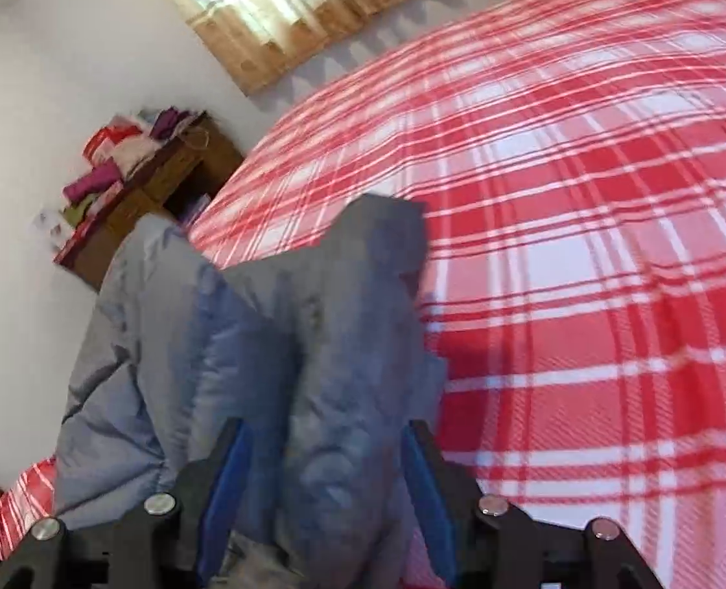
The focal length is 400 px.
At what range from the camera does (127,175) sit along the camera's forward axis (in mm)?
1727

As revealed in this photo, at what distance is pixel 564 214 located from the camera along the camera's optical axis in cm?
24.5

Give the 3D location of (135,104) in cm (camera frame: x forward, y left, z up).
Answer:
(217.9, 151.2, 136.3)

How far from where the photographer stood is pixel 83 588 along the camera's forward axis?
0.164 feet

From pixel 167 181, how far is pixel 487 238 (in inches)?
79.00

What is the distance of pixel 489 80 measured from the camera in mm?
479

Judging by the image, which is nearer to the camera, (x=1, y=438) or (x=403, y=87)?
(x=403, y=87)

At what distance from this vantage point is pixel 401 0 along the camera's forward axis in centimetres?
155.6

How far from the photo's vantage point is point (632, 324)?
16.9 centimetres

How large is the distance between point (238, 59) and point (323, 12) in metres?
0.569

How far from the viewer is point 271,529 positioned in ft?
0.428

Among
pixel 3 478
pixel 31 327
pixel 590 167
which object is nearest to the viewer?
pixel 590 167

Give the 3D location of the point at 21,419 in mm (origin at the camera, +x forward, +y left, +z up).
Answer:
(1325, 1665, -587)

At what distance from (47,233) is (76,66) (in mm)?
1426

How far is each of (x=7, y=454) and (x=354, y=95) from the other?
83.17 inches

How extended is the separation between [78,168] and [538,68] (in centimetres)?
250.4

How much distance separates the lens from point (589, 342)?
18.1 centimetres

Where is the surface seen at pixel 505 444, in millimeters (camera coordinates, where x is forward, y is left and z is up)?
(174, -71, -71)

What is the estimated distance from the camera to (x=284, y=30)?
69.22 inches

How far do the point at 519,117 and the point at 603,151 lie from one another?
5.13 inches

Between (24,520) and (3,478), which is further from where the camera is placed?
(3,478)

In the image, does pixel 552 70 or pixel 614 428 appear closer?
pixel 614 428

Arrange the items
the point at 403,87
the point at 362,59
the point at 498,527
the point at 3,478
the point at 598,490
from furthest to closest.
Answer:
the point at 362,59 → the point at 3,478 → the point at 403,87 → the point at 598,490 → the point at 498,527
